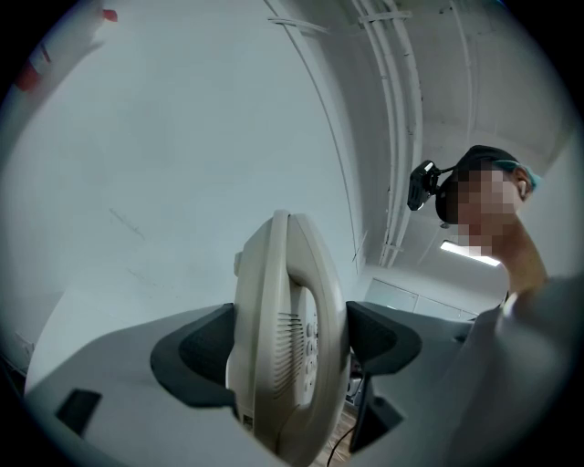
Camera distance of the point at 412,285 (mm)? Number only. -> 2282
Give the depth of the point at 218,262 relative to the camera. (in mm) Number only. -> 472
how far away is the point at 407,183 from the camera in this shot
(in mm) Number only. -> 1254
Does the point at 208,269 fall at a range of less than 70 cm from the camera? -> yes
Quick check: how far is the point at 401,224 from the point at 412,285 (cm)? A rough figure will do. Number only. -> 165
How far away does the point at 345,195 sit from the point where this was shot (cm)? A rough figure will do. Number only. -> 119
